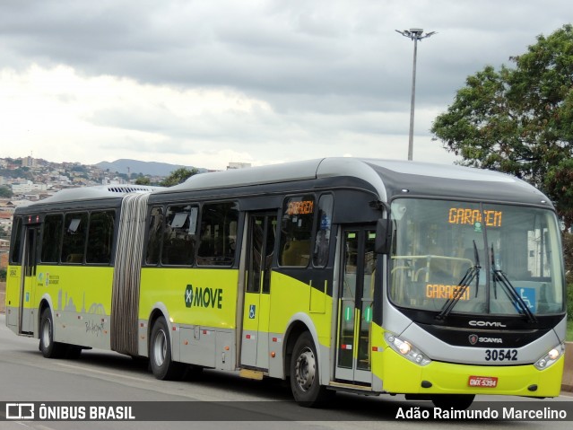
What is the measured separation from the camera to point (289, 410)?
15133 millimetres

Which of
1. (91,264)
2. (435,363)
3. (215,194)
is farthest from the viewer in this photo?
(91,264)

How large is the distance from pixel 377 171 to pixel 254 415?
10.8 feet

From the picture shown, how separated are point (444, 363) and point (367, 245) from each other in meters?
1.79

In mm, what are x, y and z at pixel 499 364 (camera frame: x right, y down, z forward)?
(2476, 1737, 14001)

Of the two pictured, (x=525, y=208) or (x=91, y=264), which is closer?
(x=525, y=208)

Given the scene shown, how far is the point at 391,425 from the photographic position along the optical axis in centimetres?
1373

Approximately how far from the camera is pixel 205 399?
54.4 ft

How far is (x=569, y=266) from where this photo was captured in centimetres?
4650

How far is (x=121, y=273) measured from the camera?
22.6 m

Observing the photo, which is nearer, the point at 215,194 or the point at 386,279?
the point at 386,279

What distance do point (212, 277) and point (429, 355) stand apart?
5783mm

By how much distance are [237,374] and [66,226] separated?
5.41 m

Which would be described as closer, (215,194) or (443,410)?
(443,410)

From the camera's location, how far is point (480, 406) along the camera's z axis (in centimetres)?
1697

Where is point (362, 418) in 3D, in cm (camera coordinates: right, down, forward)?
(92, 245, 1452)

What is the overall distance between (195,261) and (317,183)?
427 centimetres

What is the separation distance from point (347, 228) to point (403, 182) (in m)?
1.14

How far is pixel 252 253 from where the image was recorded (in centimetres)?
1773

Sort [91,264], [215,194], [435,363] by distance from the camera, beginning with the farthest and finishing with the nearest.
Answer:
[91,264] → [215,194] → [435,363]

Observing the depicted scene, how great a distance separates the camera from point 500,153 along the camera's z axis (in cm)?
4422

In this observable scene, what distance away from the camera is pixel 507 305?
1419 cm

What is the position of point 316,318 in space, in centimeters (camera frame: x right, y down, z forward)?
(39, 132, 1543)
